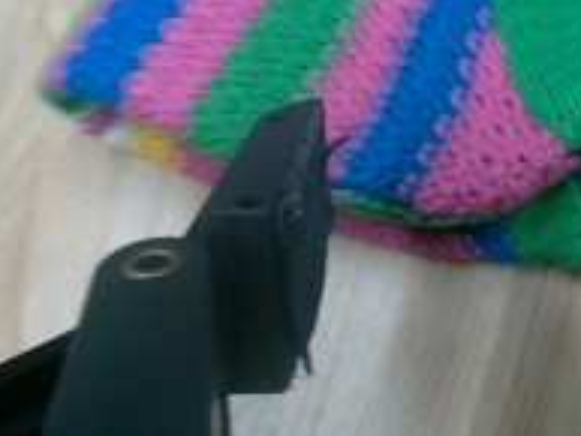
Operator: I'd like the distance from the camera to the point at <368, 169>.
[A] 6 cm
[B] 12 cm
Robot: B
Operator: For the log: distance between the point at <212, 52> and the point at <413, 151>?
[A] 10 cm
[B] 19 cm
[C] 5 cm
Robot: C
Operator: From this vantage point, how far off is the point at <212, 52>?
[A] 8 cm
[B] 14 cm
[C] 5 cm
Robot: B
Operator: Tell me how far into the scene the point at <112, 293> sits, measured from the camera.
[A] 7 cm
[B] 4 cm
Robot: A
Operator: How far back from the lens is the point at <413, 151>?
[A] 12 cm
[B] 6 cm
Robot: A
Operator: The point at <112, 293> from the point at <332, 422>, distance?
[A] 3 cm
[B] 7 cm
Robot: B
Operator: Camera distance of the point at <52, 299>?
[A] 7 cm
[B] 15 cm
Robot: B
